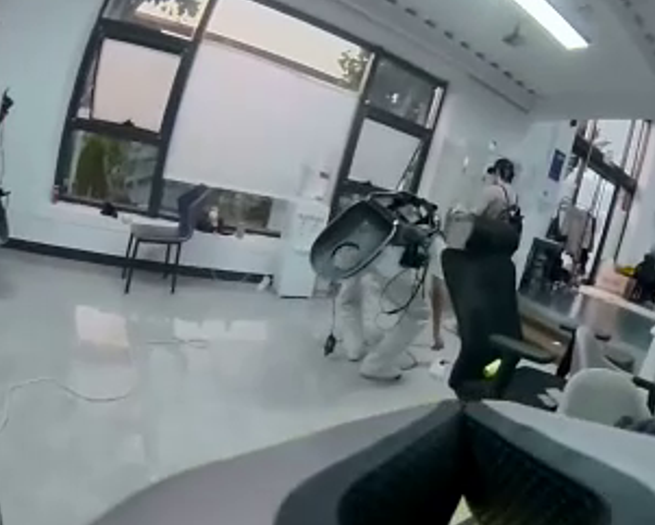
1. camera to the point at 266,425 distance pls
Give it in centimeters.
The point at 266,425 sits about 154.7 cm away.
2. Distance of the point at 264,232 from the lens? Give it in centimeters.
I'd say 355.5 cm.
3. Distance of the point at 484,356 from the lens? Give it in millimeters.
Estimated at 1247 mm.
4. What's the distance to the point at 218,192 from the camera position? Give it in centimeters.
The point at 218,192 sits about 328.2 cm away.
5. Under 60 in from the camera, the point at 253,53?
nope
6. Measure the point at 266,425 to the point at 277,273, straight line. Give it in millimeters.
Estimated: 1744 mm.
